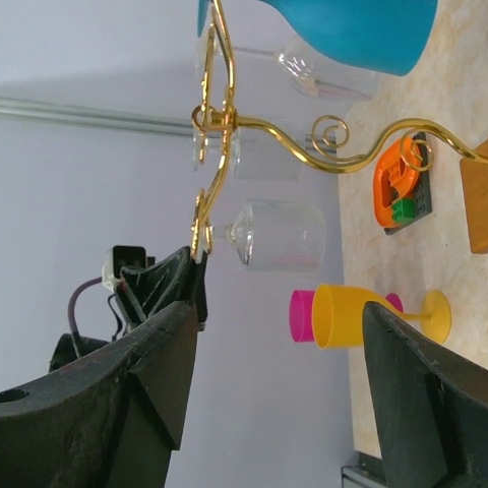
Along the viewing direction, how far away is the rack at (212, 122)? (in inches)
13.7
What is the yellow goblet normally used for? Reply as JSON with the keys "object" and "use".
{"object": "yellow goblet", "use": "holding a drink"}
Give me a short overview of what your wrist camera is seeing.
The view is turned on its side and shows a gold metal holder with clear glasses and a blue cup hanging from it, above a pale tabletop. A yellow goblet and something pink stand on the table, near a small orange and green object. Dark gripper fingers are in the foreground, and another robot gripper is by the holder against a light grey wall.
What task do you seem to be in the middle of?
Hanging glasses on a rack
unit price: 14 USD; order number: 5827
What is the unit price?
14 USD
